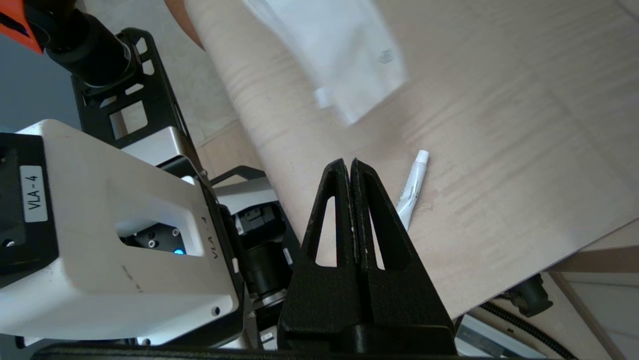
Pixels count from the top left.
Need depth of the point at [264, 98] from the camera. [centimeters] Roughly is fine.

About 34 cm.

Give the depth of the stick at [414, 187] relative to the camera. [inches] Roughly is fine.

About 11 in.

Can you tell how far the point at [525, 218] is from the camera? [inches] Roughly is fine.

About 10 in.

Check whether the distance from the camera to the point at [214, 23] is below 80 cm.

Yes.

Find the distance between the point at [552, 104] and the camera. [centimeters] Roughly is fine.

About 28 cm.

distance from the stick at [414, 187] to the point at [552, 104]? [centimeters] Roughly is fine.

About 15 cm.

